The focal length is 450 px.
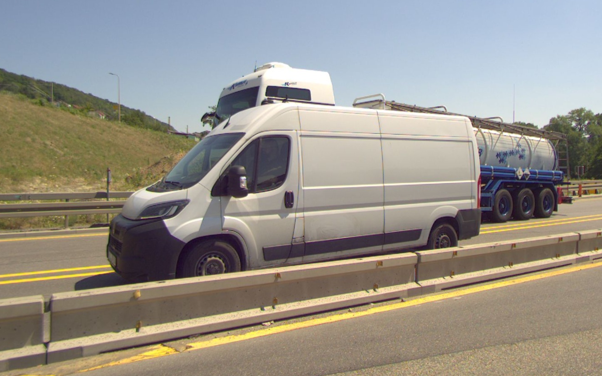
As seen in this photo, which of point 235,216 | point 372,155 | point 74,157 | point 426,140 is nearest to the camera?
point 235,216

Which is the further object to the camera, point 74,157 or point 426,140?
point 74,157

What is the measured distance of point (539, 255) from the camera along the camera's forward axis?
23.5 ft

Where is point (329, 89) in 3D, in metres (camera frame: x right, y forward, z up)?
(0.67, 10.14, 2.17)

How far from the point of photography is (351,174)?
21.0 ft

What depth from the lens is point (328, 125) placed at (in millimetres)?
6213

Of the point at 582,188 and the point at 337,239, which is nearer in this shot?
the point at 337,239

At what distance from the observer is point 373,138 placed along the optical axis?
6.61m

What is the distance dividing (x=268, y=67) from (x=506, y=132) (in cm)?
887

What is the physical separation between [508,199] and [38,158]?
1023 inches

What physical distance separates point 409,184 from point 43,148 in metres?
30.3

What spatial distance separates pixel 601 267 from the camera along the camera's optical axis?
6.91 meters

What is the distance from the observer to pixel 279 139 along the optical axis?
5884mm

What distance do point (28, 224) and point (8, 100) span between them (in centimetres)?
3396

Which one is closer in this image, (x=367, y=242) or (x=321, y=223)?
(x=321, y=223)

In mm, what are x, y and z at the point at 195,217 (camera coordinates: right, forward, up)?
(-1255, 5422, -337)

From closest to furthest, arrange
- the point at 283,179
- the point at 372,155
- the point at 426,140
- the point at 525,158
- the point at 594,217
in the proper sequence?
the point at 283,179
the point at 372,155
the point at 426,140
the point at 594,217
the point at 525,158

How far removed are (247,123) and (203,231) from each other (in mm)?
2229

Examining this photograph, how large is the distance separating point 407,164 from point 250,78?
524cm

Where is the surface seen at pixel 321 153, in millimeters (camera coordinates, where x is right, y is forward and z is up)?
(287, 6125, 458)

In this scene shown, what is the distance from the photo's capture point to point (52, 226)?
11257mm

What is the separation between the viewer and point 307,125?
6.05 metres

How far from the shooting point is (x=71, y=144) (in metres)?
37.3
